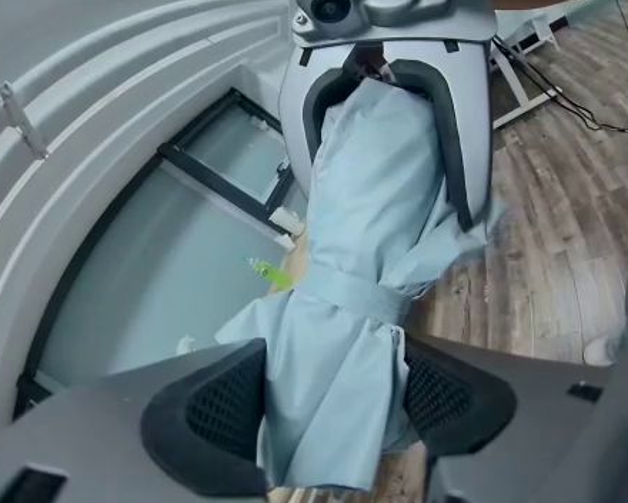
which one is more distant the umbrella at 360,285 or the surface at 179,135
Answer in JSON.
=> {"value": "surface at 179,135"}
What's the range from the camera to the surface at 303,147? Use centimeters. A rough figure will do. Answer in JSON.
=> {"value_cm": 13}
Next: depth of the surface at 271,105 minus depth of the surface at 418,230. Use centimeters. A rough figure will do. Answer in JSON.
=> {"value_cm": 145}
Check whether the surface at 230,226 lies at a greater depth than the surface at 348,86. Answer in JSON.
=> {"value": true}
How far does the umbrella at 360,285 sit from the surface at 418,230? Use centimeters. A rough figure will do. Answer in JSON.
=> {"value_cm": 4}
So how far away from us is the surface at 250,317 in this picture? Use centimeters. A rough figure will do. Answer in JSON.
=> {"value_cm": 10}
Estimate the real-world distance between the surface at 179,135 and the surface at 348,86. Use centimeters. A rough figure will do. Answer in JSON.
=> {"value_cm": 158}
how far between the surface at 230,226 and the surface at 271,105
Use centimeters. A rough figure will do. Answer in JSON.
=> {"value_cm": 107}
